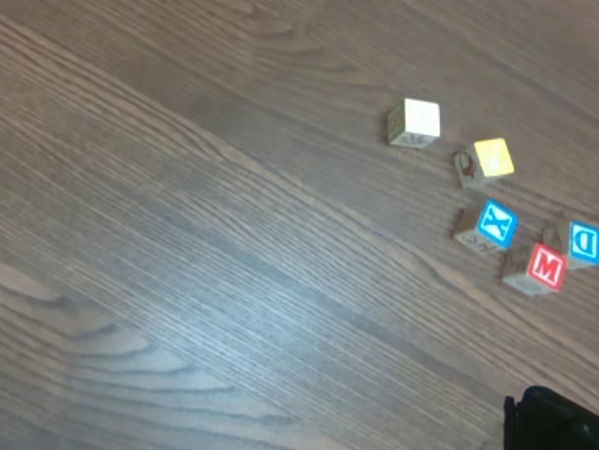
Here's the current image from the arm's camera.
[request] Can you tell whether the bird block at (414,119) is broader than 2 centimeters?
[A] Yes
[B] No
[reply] A
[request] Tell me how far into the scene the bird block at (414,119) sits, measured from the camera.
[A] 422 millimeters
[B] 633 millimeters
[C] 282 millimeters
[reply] A
